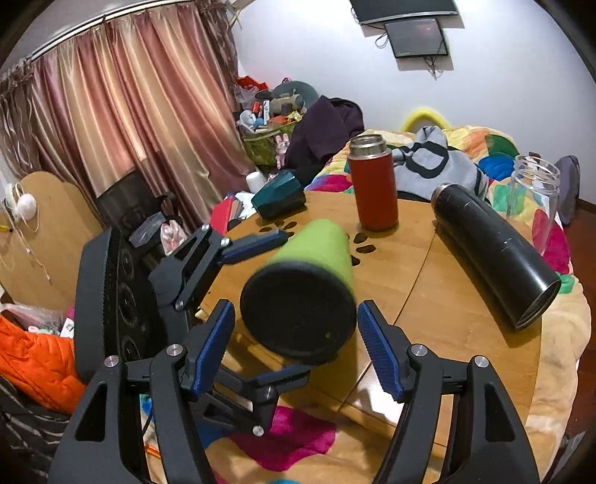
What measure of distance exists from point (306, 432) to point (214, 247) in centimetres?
19.5

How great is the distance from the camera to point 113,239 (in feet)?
0.323

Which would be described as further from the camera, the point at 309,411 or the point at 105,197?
the point at 105,197

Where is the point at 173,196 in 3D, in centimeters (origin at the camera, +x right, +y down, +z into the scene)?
(-93.5, -39.6, 159.3)

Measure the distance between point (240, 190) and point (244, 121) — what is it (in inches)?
26.34

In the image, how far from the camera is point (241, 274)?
0.321 metres

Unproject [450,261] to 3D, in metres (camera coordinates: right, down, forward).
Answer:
(0.183, 0.016, 0.222)

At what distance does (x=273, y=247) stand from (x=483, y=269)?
20.4 cm

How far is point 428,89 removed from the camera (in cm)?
112.1

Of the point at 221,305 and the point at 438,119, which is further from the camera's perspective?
the point at 438,119

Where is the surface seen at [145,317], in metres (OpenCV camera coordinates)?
(-0.089, 0.042, 0.114)

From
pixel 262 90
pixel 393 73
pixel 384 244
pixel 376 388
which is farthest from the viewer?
pixel 262 90

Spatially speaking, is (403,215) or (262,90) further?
(262,90)

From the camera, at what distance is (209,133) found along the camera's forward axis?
5.690ft

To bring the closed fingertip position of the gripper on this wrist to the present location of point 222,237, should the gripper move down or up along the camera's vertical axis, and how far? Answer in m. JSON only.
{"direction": "up", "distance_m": 0.045}

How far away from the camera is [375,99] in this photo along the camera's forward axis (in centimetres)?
144.2

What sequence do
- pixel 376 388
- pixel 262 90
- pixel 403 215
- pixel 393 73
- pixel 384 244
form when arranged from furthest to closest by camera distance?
pixel 262 90
pixel 393 73
pixel 403 215
pixel 384 244
pixel 376 388

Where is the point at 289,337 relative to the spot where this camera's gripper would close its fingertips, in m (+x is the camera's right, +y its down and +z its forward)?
(-0.003, 0.014, -0.008)

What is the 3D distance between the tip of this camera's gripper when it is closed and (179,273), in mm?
95

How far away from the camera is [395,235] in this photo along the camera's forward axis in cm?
29.1

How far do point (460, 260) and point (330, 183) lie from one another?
0.536 m

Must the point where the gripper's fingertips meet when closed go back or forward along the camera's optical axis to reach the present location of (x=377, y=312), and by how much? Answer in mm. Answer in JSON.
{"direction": "back", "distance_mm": 30}

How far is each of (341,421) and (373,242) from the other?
22.0 centimetres

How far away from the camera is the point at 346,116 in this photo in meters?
0.969

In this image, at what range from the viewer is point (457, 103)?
105.0 cm

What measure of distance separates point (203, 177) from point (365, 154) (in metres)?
1.804

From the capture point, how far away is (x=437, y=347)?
0.155 metres
